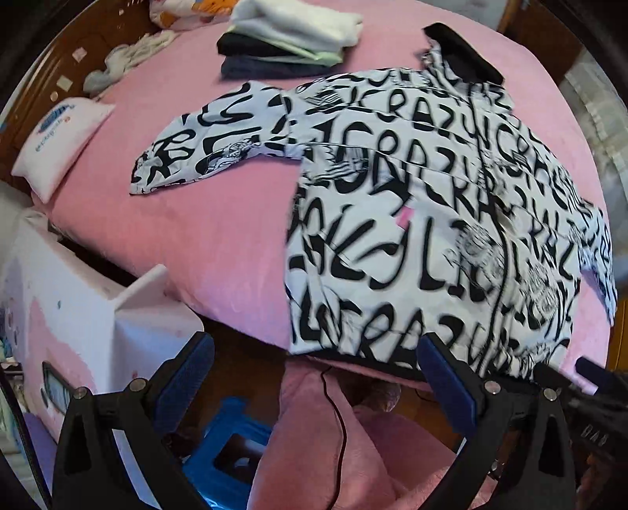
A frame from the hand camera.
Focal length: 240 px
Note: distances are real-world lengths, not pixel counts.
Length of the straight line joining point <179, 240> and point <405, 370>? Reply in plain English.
A string stretched from point <179, 240> to point <405, 370> would measure 39.9 centimetres.
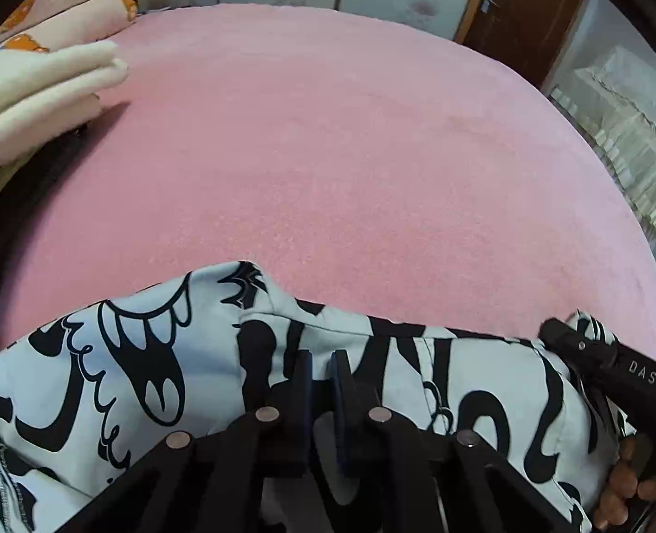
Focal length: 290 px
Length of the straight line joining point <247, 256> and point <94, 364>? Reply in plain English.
A string stretched from point <247, 256> to point <94, 364> would measure 9.6 centimetres.
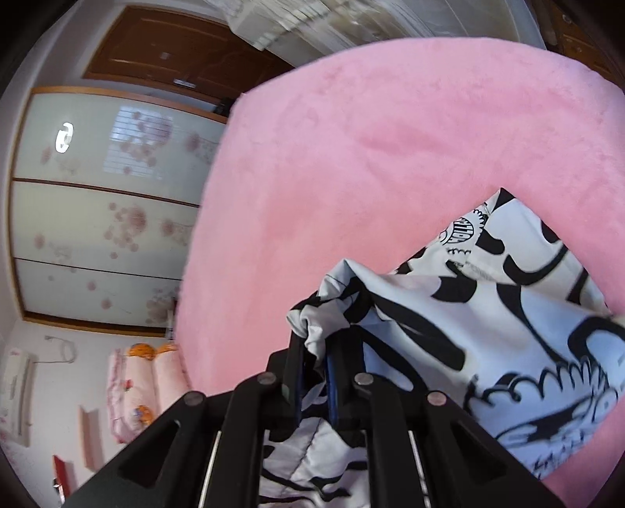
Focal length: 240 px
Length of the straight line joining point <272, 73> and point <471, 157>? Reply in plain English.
A string stretched from point <272, 73> to point <471, 157> would measure 268.9 centimetres.
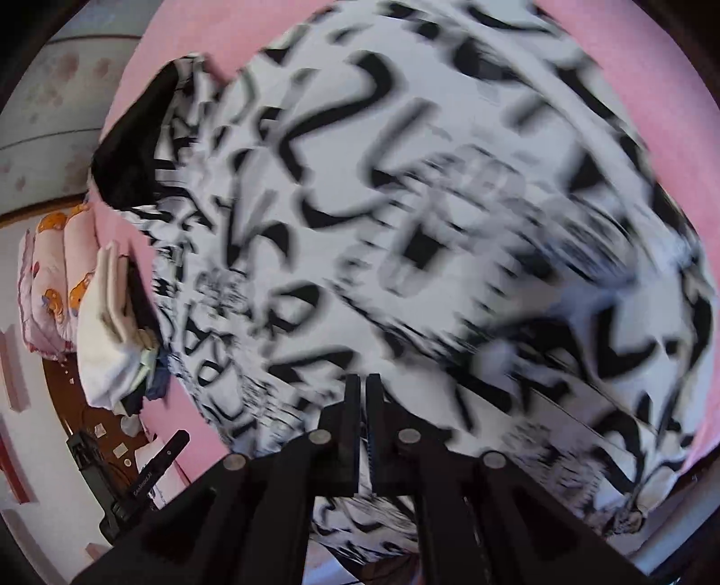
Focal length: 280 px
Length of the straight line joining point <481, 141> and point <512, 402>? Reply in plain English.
A string stretched from point <481, 141> to point <512, 402> would measure 12.2 centimetres.
